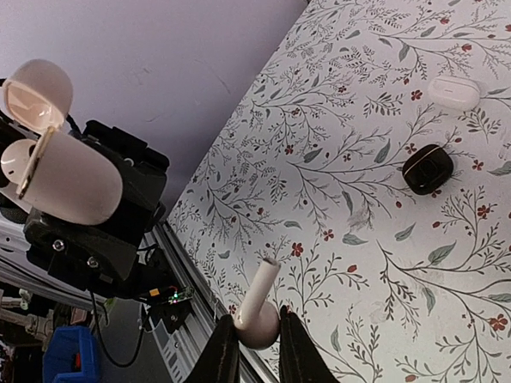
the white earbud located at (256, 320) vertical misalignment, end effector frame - up 1.4 cm
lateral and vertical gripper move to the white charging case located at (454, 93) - right 22.0 cm; up 5.8 cm
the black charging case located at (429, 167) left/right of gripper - right
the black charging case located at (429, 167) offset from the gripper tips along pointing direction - 17.2 cm
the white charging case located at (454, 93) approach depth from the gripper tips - 21.3 cm
